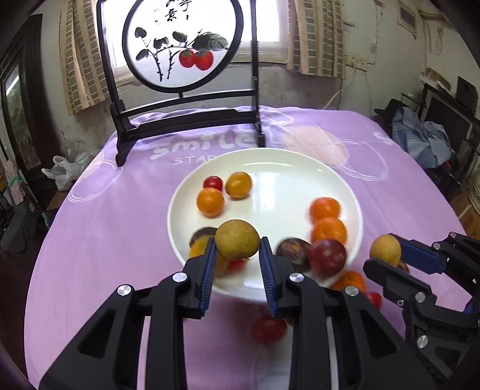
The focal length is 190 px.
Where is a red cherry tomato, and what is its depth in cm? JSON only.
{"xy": [213, 182], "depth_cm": 26.5}
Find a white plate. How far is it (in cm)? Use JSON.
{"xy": [270, 168], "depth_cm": 30.9}
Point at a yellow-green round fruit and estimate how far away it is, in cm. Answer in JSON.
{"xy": [237, 243], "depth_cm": 10.6}
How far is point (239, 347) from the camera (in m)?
0.14
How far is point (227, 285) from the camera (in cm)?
17.2
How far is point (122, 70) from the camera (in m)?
0.74
